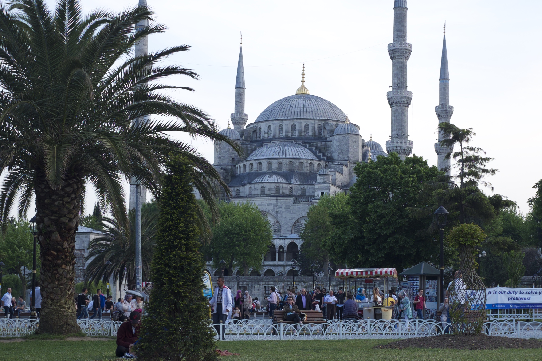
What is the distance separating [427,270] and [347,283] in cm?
859

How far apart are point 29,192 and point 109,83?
3.48m

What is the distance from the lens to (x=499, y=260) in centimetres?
4933

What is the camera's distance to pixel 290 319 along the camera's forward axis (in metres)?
18.7

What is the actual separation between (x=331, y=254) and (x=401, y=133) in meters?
16.1

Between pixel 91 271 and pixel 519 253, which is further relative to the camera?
pixel 519 253

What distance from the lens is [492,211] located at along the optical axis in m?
33.6

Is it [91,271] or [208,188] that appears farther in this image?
[91,271]

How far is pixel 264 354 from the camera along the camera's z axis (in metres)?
12.8

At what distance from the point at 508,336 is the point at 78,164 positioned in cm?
893

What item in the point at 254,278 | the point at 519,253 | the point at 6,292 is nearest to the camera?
the point at 6,292

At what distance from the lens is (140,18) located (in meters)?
15.4

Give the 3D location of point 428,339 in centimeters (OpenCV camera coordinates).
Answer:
(284, 287, 1468)

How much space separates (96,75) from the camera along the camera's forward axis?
15.4 m

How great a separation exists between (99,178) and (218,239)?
48556 millimetres

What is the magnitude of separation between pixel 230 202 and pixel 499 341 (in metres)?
60.0

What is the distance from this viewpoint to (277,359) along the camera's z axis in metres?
11.8

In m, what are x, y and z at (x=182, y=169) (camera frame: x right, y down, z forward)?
(-1.02, -0.12, 9.53)

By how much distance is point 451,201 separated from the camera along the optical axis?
33726 millimetres

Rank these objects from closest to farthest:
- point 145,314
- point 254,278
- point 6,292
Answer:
point 145,314
point 6,292
point 254,278

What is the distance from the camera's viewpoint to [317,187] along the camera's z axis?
7796 cm

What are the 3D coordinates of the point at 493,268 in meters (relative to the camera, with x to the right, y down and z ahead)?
(13.46, 5.35, 49.55)

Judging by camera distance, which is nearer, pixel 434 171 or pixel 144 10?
pixel 144 10
